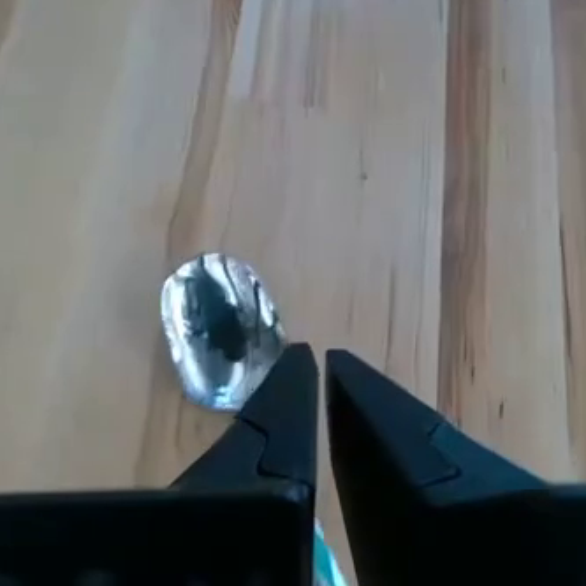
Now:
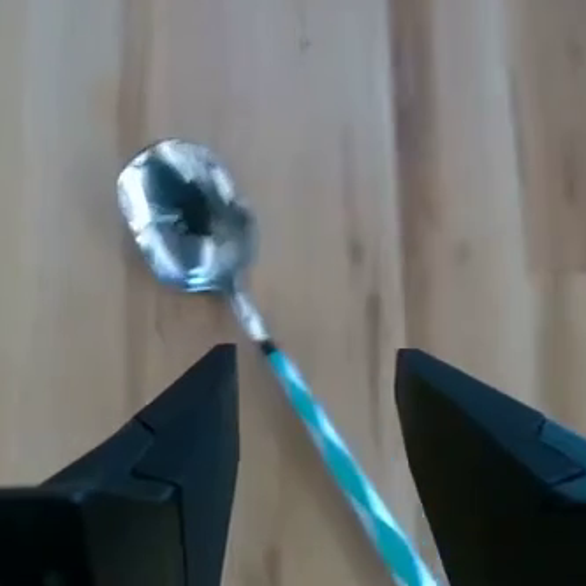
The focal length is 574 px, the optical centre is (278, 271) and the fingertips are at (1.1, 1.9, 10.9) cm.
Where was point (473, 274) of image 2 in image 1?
[512, 433]
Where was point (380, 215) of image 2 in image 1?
[421, 361]
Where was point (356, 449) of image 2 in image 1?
out of view
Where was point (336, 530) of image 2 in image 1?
out of view
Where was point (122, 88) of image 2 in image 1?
[179, 200]
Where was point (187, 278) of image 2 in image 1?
[213, 395]
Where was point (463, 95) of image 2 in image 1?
[513, 252]
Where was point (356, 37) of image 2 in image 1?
[412, 180]
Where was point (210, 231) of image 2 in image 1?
[244, 352]
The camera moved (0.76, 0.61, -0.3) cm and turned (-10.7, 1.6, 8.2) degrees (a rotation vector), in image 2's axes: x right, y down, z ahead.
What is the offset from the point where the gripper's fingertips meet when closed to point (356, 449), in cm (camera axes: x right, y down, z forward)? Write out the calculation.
Match in image 1: out of view, so can't triangulate
Depth by eye ≈ 18.7 cm
Right of the camera = (x − centre x) × depth / focal length = (356 − 278) × 18.7 / 574 = 2.5 cm
Down from the camera = (y − centre y) × depth / focal length = (449 − 271) × 18.7 / 574 = 5.8 cm
From the fingertips = (right, down, depth) − fingertips = (2.5, 5.8, 18.7) − (1.1, 1.9, 10.9) = (1.4, 3.9, 7.8) cm
Would the fingertips close on that exact spot? no
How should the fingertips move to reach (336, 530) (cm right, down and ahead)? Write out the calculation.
Match in image 1: out of view, so can't triangulate
Depth by eye ≈ 18.3 cm
Right of the camera = (x − centre x) × depth / focal length = (336 − 278) × 18.3 / 574 = 1.8 cm
Down from the camera = (y − centre y) × depth / focal length = (530 − 271) × 18.3 / 574 = 8.3 cm
From the fingertips = (right, down, depth) − fingertips = (1.8, 8.3, 18.3) − (1.1, 1.9, 10.9) = (0.7, 6.4, 7.4) cm
Would the fingertips close on that exact spot? no
